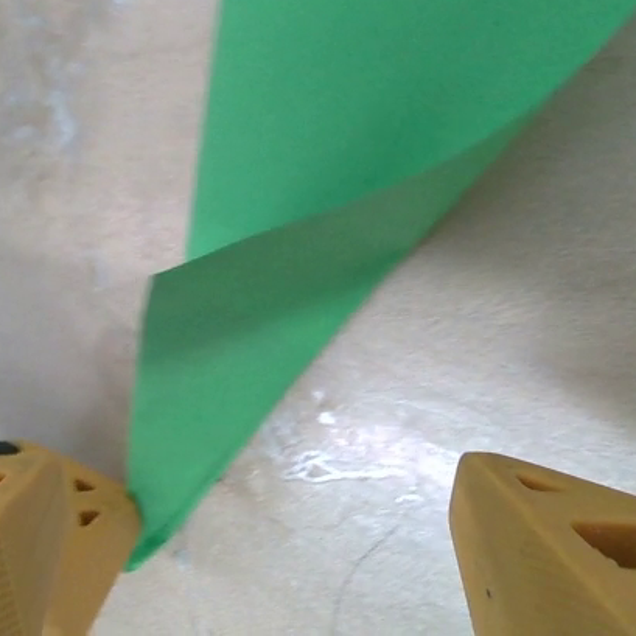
Measured only along the gripper's pointing direction, how far away from the fingertips is the green paper sheet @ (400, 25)? Report lengths in millimetres.
57 mm.
Does pointing the jaws straight at the green paper sheet require an upward or a downward shift in the gripper camera image?
Up.
I need to center on the green paper sheet. Shift left or right?
Right.
